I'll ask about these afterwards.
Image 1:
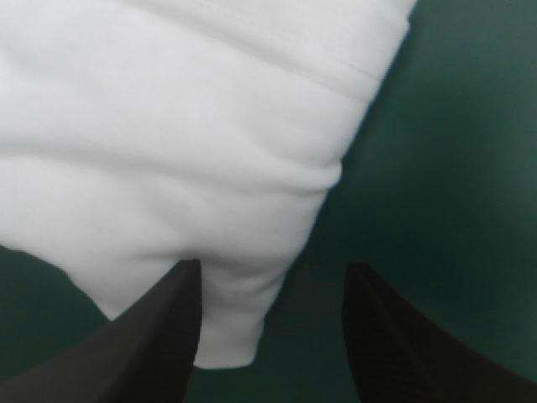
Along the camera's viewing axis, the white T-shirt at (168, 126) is 11.2 cm out.
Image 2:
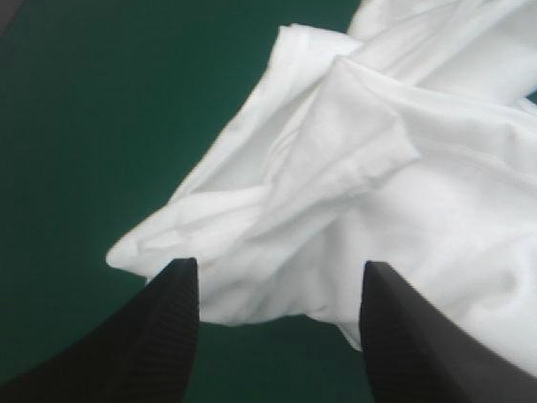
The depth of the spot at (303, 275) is 23.3 cm.
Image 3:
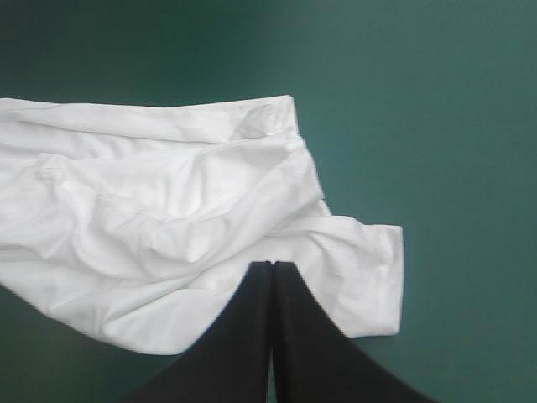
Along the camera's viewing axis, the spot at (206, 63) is 47.0 cm out.
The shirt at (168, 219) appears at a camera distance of 40.5 cm.
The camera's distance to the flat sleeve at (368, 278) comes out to 37.1 cm.
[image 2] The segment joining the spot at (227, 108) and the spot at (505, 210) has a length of 17.7 cm.
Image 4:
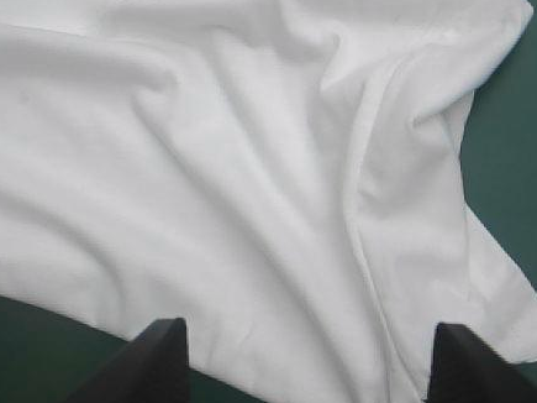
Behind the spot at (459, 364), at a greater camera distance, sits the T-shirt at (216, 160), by 23.2 cm.
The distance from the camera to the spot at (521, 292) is 29.0 cm.
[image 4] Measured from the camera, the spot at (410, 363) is 27.3 cm away.
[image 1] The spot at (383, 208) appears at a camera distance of 12.8 cm.
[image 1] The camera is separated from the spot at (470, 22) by 11.0 cm.
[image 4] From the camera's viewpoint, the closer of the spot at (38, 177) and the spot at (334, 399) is the spot at (334, 399).
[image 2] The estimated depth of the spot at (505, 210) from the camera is 19.8 cm.
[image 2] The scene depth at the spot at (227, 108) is 30.6 cm.
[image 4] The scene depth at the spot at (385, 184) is 29.7 cm.
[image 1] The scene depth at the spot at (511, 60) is 10.8 cm.
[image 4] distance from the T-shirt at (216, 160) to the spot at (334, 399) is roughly 13.7 cm
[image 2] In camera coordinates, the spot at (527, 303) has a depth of 18.7 cm.
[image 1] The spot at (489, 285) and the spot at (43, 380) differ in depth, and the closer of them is the spot at (43, 380).
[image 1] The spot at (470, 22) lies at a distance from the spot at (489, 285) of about 7.3 cm.
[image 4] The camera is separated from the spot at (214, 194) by 32.9 cm.
